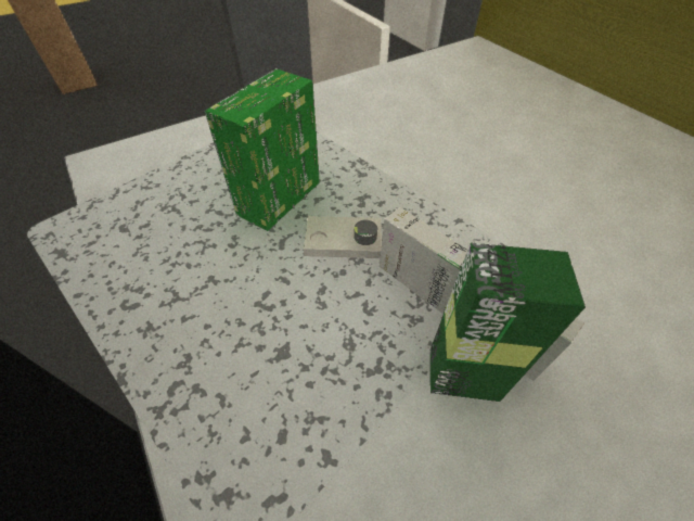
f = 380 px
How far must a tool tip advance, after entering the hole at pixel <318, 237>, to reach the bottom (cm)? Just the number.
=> 0.5
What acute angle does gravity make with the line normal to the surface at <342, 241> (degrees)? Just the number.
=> 0
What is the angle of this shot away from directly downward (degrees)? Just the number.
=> 39
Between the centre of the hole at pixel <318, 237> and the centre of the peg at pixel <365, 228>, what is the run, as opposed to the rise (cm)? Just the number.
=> 5.2
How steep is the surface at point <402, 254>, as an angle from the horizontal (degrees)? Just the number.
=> 90
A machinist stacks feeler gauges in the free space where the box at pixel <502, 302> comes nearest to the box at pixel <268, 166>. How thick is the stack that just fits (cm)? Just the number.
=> 22.7
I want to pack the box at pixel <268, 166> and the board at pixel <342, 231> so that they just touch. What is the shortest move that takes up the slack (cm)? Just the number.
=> 3.2
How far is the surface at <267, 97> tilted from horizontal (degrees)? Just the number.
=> 0
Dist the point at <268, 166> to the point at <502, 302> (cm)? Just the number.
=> 27.7
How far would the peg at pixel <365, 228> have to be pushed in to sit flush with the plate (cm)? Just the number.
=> 1.4
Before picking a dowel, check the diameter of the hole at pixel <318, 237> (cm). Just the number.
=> 1.9
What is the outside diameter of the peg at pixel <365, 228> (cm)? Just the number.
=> 2.6
